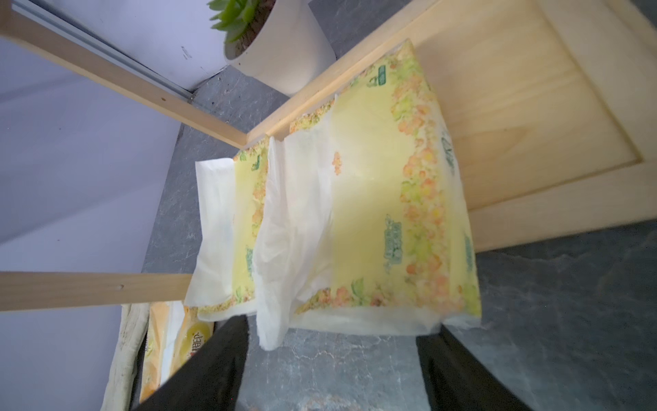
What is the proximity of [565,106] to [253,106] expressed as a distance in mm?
335

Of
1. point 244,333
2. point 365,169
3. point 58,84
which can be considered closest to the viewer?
point 244,333

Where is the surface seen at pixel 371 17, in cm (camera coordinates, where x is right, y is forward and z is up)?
(4.3, 23.6, 17.5)

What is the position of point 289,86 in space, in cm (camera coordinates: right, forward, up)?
(-4.2, 24.2, 11.1)

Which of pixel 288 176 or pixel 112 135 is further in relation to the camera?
pixel 112 135

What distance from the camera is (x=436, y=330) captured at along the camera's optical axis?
82 mm

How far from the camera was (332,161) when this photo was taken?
0.455ft

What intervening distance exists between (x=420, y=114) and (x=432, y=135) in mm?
13

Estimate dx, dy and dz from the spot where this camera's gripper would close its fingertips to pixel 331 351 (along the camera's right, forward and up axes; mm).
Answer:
(1, 80, -57)

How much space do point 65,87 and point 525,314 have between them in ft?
2.414

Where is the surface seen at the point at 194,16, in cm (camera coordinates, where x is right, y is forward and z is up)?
(-23.0, 39.2, 29.1)

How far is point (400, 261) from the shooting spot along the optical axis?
0.316ft

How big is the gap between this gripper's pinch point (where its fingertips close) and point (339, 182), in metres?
0.070

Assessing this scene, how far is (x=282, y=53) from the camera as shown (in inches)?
8.16

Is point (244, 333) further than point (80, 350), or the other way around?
point (80, 350)

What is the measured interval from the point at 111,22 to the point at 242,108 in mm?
350

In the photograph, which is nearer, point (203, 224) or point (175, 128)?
point (203, 224)

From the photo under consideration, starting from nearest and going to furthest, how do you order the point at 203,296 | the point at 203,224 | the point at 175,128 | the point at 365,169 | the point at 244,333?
the point at 244,333, the point at 365,169, the point at 203,296, the point at 203,224, the point at 175,128

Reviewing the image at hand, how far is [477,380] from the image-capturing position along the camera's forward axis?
0.062 m

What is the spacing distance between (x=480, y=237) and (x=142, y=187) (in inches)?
25.54

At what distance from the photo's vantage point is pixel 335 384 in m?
0.168

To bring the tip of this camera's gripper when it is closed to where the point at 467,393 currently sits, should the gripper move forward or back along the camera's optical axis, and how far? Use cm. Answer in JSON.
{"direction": "back", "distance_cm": 3.5}

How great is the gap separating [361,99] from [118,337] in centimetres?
60.8

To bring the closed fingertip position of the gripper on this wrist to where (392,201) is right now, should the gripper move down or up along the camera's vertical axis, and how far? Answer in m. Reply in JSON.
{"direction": "up", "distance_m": 0.050}

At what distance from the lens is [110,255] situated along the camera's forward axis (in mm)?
478

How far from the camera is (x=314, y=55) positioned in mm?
230

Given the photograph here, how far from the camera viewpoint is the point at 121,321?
1.483ft
